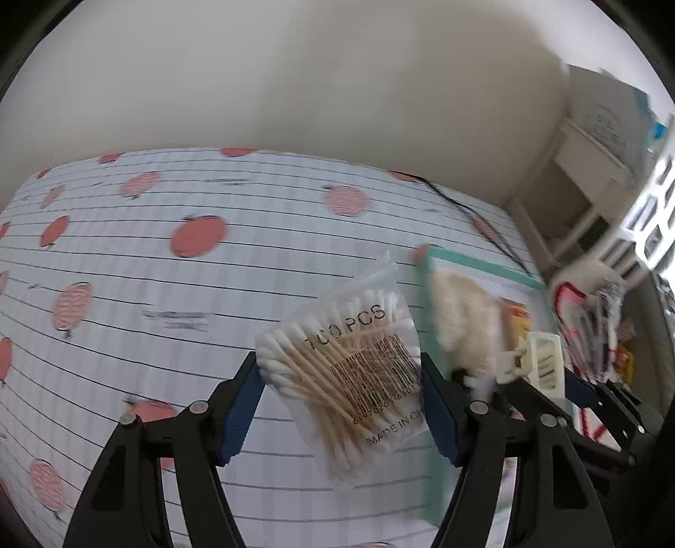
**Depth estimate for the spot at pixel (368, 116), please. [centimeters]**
40.6 cm

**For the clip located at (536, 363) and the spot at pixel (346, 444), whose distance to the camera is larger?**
the clip located at (536, 363)

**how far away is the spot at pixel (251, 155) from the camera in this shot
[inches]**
14.4 in

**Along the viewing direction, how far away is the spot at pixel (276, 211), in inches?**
12.0 in

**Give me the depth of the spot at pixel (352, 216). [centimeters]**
33.0 cm

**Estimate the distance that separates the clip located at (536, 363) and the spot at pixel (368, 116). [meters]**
0.473 m

